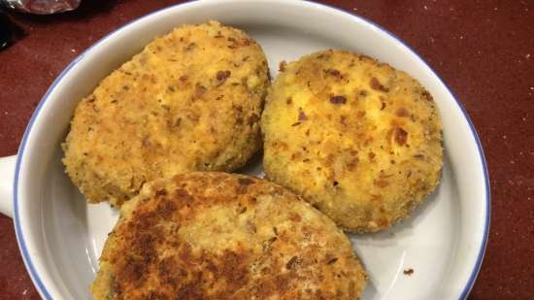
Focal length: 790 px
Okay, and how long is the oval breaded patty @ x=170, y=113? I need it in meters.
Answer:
0.093 metres.
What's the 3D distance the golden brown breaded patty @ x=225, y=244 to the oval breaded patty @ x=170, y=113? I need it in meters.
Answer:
0.063 metres.
